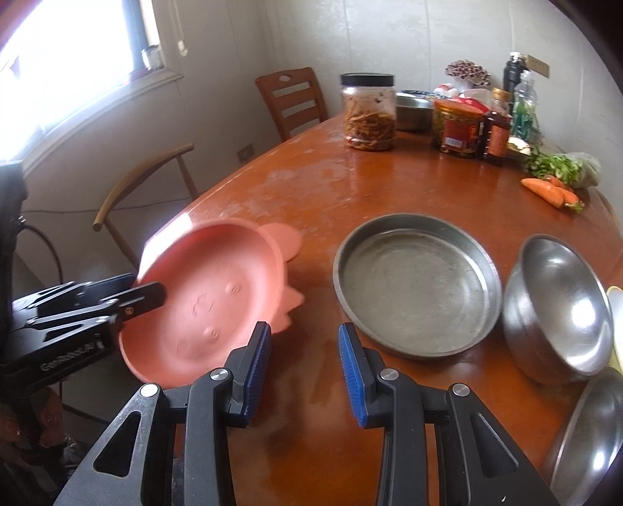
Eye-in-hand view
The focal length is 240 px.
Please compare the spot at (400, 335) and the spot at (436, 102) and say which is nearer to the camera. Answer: The spot at (400, 335)
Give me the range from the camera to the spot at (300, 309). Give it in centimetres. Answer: 18.5 cm
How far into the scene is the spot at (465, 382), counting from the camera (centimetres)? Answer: 12.5 cm
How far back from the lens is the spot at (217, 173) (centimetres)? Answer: 107.2 cm
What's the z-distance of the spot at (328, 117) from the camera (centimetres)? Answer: 118.1 cm
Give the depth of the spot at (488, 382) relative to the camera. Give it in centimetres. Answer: 11.9 cm
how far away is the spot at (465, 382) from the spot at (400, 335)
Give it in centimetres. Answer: 6.2 cm
